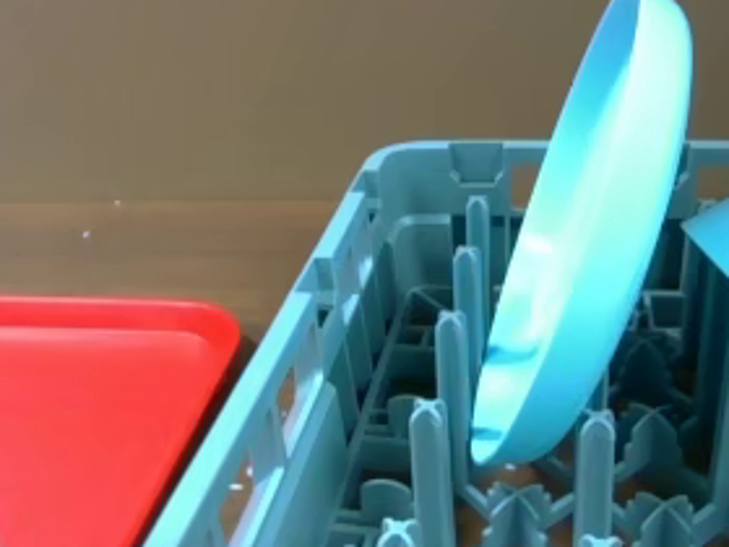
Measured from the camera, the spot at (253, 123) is 62.2 centimeters away.
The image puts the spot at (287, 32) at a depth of 58.4 centimeters.
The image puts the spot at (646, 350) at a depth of 40.0 centimeters.
